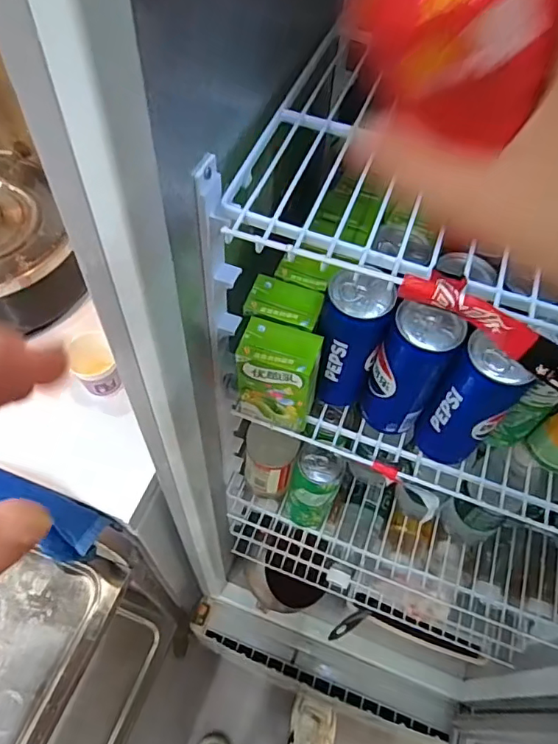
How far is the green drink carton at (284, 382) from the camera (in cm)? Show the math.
Opposite edges: (290, 326), (261, 420)
True size ≈ 8.8 cm
Size in the image = √((290 - 261)² + (420 - 326)²) = 98 px
Focal length ≈ 520 px
Depth = focal length · true size / size in the image = 520 · 8.8 / 98 = 46.7 cm
